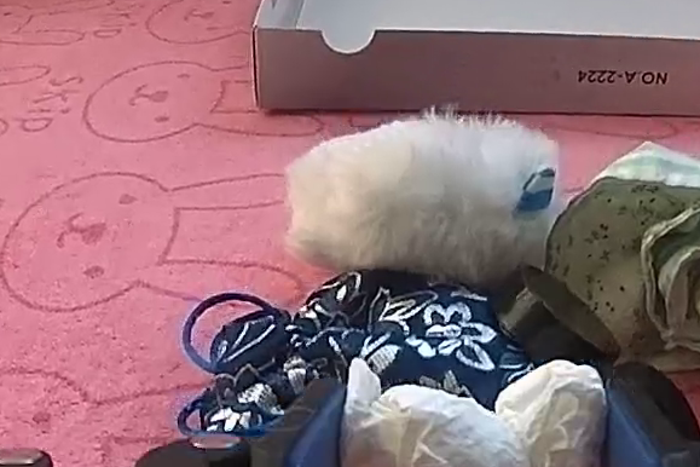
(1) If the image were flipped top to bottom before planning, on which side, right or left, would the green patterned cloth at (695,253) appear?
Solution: right
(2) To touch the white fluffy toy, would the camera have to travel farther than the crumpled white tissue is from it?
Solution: yes
